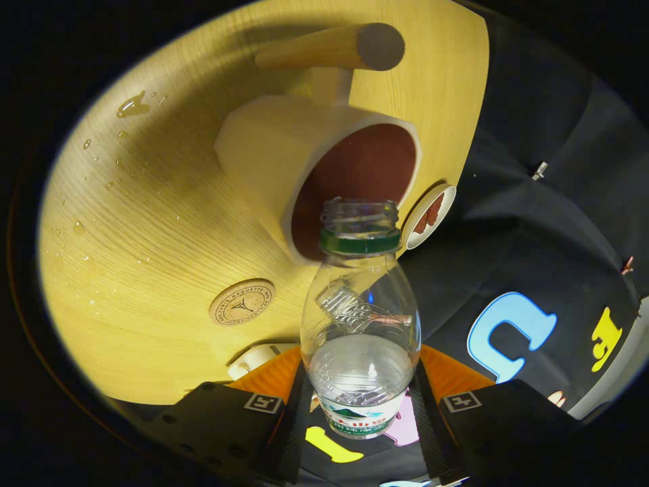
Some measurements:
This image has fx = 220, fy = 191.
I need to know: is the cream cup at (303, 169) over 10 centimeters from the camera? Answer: No
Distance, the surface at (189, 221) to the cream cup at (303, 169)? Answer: 13.3 centimeters
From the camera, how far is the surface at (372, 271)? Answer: 8.5 centimeters
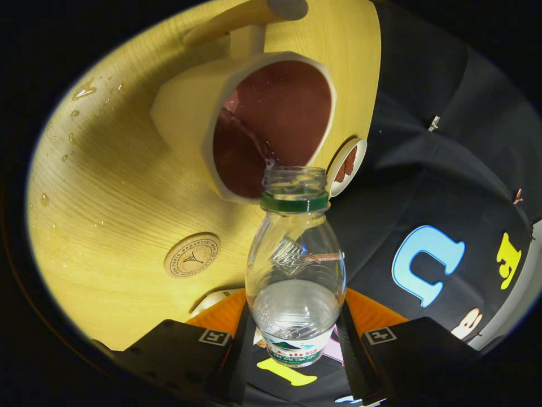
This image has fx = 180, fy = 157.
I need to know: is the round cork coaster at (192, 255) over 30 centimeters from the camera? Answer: No
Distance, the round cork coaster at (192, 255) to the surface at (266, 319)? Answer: 17.9 centimeters
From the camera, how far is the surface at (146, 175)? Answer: 13.7 centimeters
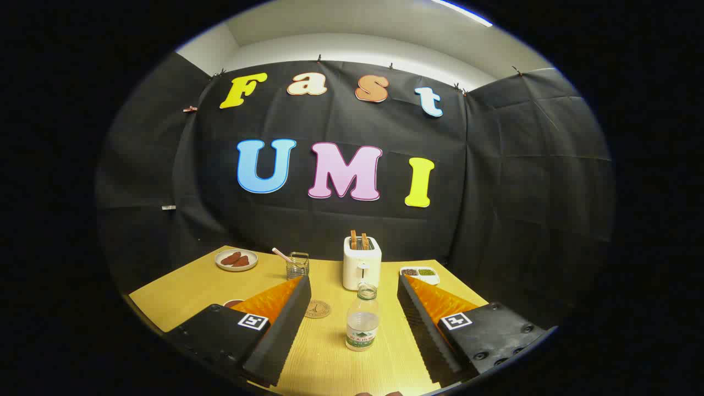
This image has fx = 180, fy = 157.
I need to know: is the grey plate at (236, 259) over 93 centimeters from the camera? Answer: No
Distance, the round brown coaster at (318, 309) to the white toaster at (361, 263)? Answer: 21.0 centimeters
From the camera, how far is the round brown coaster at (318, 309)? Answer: 42.2 centimeters
